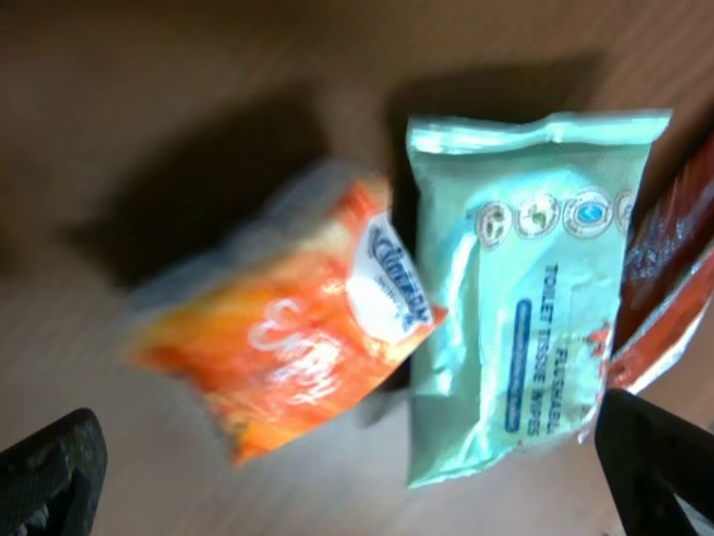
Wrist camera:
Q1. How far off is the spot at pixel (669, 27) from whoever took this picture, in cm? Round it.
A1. Roughly 18 centimeters.

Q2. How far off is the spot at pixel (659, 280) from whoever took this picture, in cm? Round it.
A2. Roughly 20 centimeters.

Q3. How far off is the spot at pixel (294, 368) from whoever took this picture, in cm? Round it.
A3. Roughly 12 centimeters.

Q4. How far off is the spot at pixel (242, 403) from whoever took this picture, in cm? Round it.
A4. Roughly 12 centimeters.

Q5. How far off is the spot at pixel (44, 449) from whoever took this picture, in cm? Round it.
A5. Roughly 7 centimeters.

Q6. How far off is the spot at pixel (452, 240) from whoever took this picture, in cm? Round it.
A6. Roughly 15 centimeters.

